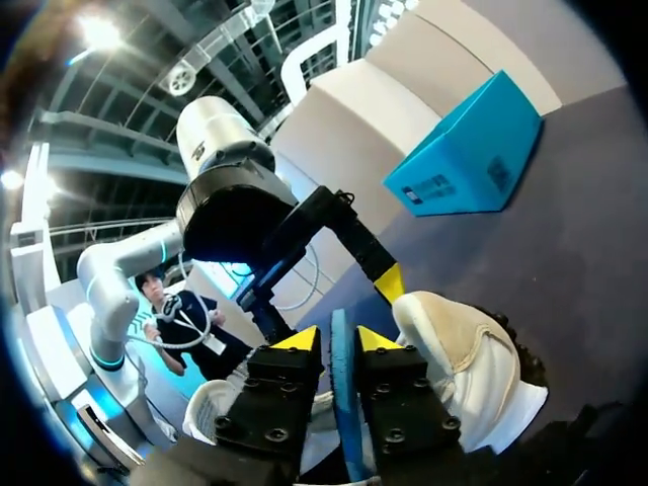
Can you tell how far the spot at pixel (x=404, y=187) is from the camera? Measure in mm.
490

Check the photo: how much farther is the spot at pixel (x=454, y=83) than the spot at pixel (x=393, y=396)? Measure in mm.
1189

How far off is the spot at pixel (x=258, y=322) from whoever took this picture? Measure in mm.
172

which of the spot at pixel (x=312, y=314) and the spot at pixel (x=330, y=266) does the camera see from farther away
spot at pixel (x=330, y=266)

